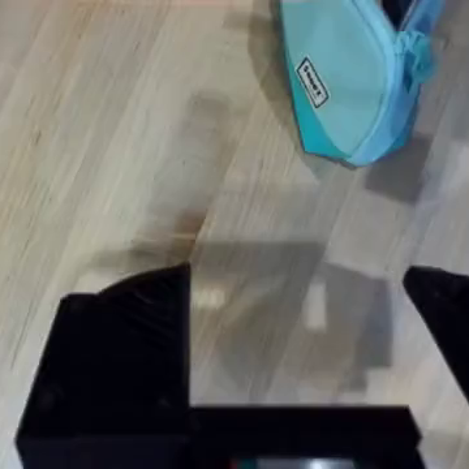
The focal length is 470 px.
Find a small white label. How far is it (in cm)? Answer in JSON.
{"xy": [309, 78], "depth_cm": 32.9}
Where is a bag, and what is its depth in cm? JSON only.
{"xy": [358, 56], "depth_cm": 29.1}
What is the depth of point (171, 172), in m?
0.366
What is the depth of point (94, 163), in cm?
37.0
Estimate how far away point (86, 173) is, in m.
0.369
